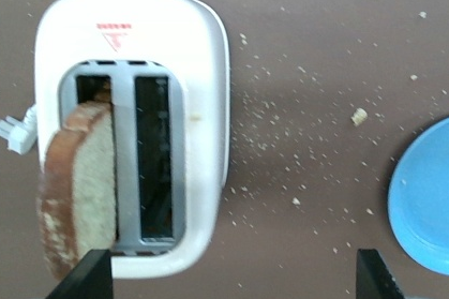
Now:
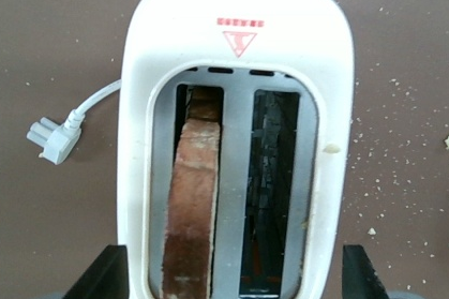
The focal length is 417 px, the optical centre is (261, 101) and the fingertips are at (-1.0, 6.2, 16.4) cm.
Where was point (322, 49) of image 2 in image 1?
[180, 42]
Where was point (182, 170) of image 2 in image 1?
[63, 132]
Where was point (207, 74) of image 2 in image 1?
[97, 66]
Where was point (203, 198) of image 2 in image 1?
[68, 148]
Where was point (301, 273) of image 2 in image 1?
[185, 218]
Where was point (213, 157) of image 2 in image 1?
[88, 123]
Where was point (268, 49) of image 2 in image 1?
[137, 45]
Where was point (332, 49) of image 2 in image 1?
[189, 42]
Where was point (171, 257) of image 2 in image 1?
[44, 187]
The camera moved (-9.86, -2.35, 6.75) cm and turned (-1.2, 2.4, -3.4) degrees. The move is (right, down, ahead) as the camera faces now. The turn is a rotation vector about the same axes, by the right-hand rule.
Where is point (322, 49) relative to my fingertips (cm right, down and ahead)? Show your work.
In image 1: (180, 42)
Lens distortion: small
Corrected for the turn = (180, 42) rotated by (1.2, -2.4, 3.4) degrees = (165, 27)
Shift in x = 165 - 322 = -157 px
Pixels from centre = 165 - 261 = -96 px
Depth = (focal length * move right - pixels from centre * move ahead) / shift = (417 * (-9.86) - (-96) * 6.75) / (-157) = (-4111.62 - (-648)) / (-157) = -3463.62 / (-157) = 22.1 cm
Right of the camera = (x - centre x) * depth / focal length = (322 - 261) * 22.1 / 417 = 3.2 cm
Down from the camera = (y - centre y) * depth / focal length = (49 - 101) * 22.1 / 417 = -2.8 cm
Offset = (right, down, depth) - fingertips = (3.2, -2.8, 22.1) - (-1.0, 6.2, 16.4) = (4.2, -9.0, 5.7) cm
Is that point where the fingertips would close? no
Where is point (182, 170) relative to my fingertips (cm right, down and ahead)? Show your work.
In image 1: (63, 132)
Lens distortion: small
Corrected for the turn = (63, 132) rotated by (1.2, -2.4, 3.4) degrees = (40, 111)
Shift in x = 40 - 182 = -142 px
Pixels from centre = 40 - 261 = -221 px
Depth = (focal length * move right - pixels from centre * move ahead) / shift = (417 * (-9.86) - (-221) * 6.75) / (-142) = (-4111.62 - (-1491.75)) / (-142) = -2619.87 / (-142) = 18.4 cm
Right of the camera = (x - centre x) * depth / focal length = (182 - 261) * 18.4 / 417 = -3.5 cm
Down from the camera = (y - centre y) * depth / focal length = (170 - 101) * 18.4 / 417 = 3.0 cm
Offset = (right, down, depth) - fingertips = (-3.5, 3.0, 18.4) - (-1.0, 6.2, 16.4) = (-2.5, -3.2, 2.0) cm
Is that point where the fingertips would close? no
